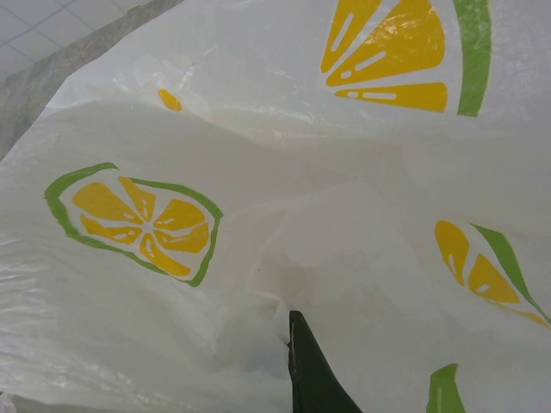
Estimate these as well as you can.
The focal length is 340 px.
the spot at [330, 120] range from camera (mm) ... 145
range to the spot at [374, 66] (mm) ... 141
the spot at [329, 120] distance from viewpoint (mm) ... 145
dist the spot at [329, 120] to the spot at [289, 66] (mm) ... 29
